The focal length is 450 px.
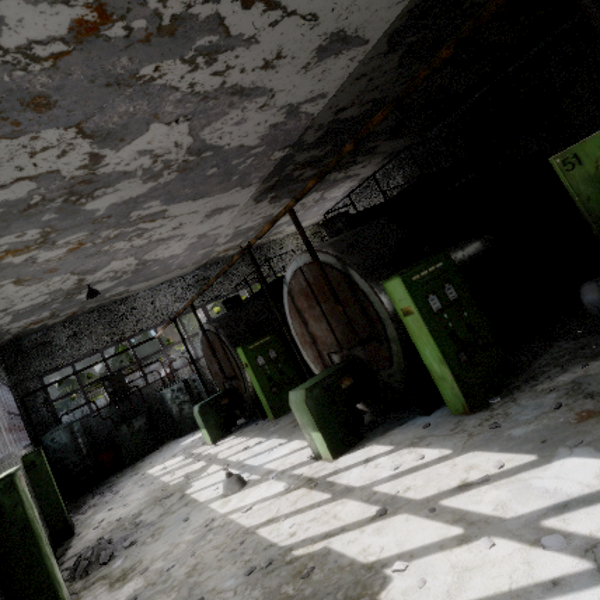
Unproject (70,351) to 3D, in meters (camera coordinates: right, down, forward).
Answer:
(-10.35, 2.21, 20.11)

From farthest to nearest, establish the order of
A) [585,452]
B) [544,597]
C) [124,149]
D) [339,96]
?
[339,96], [124,149], [585,452], [544,597]

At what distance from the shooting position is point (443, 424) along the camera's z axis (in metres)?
7.65

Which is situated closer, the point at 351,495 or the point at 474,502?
the point at 474,502

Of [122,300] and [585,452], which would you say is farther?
[122,300]

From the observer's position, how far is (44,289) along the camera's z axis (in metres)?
14.2

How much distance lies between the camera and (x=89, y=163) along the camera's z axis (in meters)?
8.08

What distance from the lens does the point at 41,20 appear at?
15.2 feet

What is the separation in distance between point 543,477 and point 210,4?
274 inches

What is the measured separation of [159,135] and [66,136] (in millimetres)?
1835

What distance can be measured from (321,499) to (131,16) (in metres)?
7.25

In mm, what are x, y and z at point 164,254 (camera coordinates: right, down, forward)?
(-5358, -1857, 17314)

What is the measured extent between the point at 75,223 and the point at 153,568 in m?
7.38

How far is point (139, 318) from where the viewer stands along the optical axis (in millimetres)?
21775

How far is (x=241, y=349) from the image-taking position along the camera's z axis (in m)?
14.2

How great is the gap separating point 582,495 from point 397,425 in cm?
420

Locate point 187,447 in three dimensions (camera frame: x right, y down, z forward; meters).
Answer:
(-4.16, 5.27, 16.91)

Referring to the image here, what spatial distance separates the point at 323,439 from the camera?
851cm

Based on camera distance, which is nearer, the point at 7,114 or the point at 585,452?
the point at 585,452

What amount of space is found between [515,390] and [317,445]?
3579 mm

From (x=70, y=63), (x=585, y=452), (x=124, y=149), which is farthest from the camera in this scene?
(x=124, y=149)

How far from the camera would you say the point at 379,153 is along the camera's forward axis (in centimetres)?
1833

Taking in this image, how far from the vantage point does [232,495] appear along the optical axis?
369 inches
